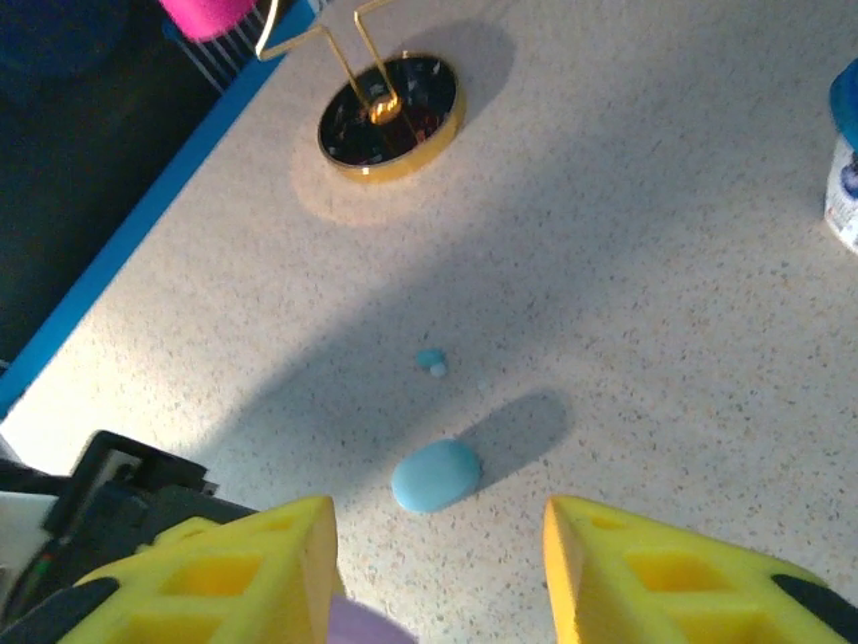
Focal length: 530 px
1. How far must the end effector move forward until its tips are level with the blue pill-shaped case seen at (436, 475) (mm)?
roughly 197 millimetres
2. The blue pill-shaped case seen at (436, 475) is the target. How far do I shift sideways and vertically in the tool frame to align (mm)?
1 millimetre right / 166 millimetres down
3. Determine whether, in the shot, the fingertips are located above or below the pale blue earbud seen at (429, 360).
below
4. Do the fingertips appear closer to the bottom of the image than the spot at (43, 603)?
no
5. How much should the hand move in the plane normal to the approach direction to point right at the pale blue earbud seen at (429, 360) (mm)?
4 millimetres left; 126 millimetres down
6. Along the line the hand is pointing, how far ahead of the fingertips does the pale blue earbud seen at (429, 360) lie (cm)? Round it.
roughly 28 centimetres
